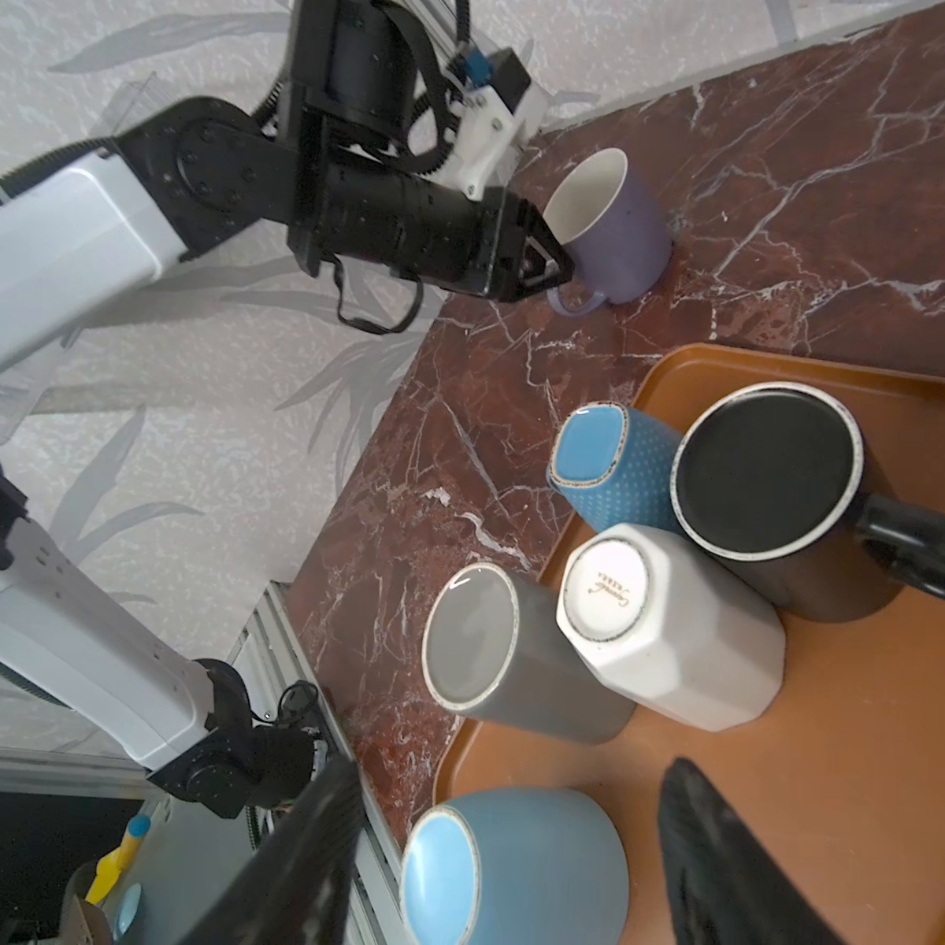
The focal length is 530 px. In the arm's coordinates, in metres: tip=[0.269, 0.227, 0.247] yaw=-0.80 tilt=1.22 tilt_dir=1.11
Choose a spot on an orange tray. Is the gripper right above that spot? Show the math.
Orange tray: pixel (880, 776)
Going straight down, the gripper lands at: (851, 840)
Offset right in the picture ~ 0.021 m
Offset up in the picture ~ 0.022 m
Picture right, in the arm's axes = (cos(yaw), sin(yaw)) = (cos(-0.80), sin(-0.80)) = (0.697, -0.717)
Picture up, in the arm's axes = (-sin(yaw), cos(yaw)) = (0.717, 0.697)
Move = offset right * picture right + offset up * picture up = 0.021 * (0.697, -0.717) + 0.022 * (0.717, 0.697) = (0.030, 0.000) m
Target = tip + move = (0.269, 0.227) + (0.030, 0.000) = (0.299, 0.227) m
Distance to move = sqrt(0.030**2 + 0.000**2) = 0.030 m
Lined up (within 0.02 m)? 0.030 >= 0.02, so no
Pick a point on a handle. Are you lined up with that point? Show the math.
Handle: pixel (933, 553)
Going straight down, the gripper lands at: (851, 840)
Offset right in the picture ~ 0.074 m
Offset up in the picture ~ 0.076 m
Picture right, in the arm's axes = (cos(yaw), sin(yaw)) = (cos(-0.80), sin(-0.80)) = (0.697, -0.717)
Picture up, in the arm's axes = (-sin(yaw), cos(yaw)) = (0.717, 0.697)
Move = offset right * picture right + offset up * picture up = 0.074 * (0.697, -0.717) + 0.076 * (0.717, 0.697) = (0.106, 0.000) m
Target = tip + move = (0.269, 0.227) + (0.106, 0.000) = (0.375, 0.227) m
Distance to move = sqrt(0.106**2 + 0.000**2) = 0.106 m
Lined up (within 0.02 m)? 0.106 >= 0.02, so no
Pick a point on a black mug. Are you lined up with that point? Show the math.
Black mug: pixel (786, 503)
Going straight down, the gripper lands at: (851, 840)
Offset right in the picture ~ 0.037 m (measured in the arm's xy plane; from this camera angle, the point appears left of the landing spot)
Offset up in the picture ~ 0.105 m
Picture right, in the arm's axes = (cos(yaw), sin(yaw)) = (cos(-0.80), sin(-0.80)) = (0.697, -0.717)
Picture up, in the arm's axes = (-sin(yaw), cos(yaw)) = (0.717, 0.697)
Move = offset right * picture right + offset up * picture up = 0.037 * (0.697, -0.717) + 0.105 * (0.717, 0.697) = (0.101, 0.047) m
Target = tip + move = (0.269, 0.227) + (0.101, 0.047) = (0.370, 0.274) m
Distance to move = sqrt(0.101**2 + 0.047**2) = 0.111 m
Lined up (within 0.02 m)? 0.111 >= 0.02, so no
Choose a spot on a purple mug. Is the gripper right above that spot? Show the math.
Purple mug: pixel (628, 253)
Going straight down, the gripper lands at: (851, 840)
Offset right in the picture ~ -0.018 m
Offset up in the picture ~ 0.380 m
Picture right, in the arm's axes = (cos(yaw), sin(yaw)) = (cos(-0.80), sin(-0.80)) = (0.697, -0.717)
Picture up, in the arm's axes = (-sin(yaw), cos(yaw)) = (0.717, 0.697)
Move = offset right * picture right + offset up * picture up = -0.018 * (0.697, -0.717) + 0.380 * (0.717, 0.697) = (0.260, 0.278) m
Target = tip + move = (0.269, 0.227) + (0.260, 0.278) = (0.529, 0.505) m
Distance to move = sqrt(0.260**2 + 0.278**2) = 0.381 m
Lined up (within 0.02 m)? 0.381 >= 0.02, so no
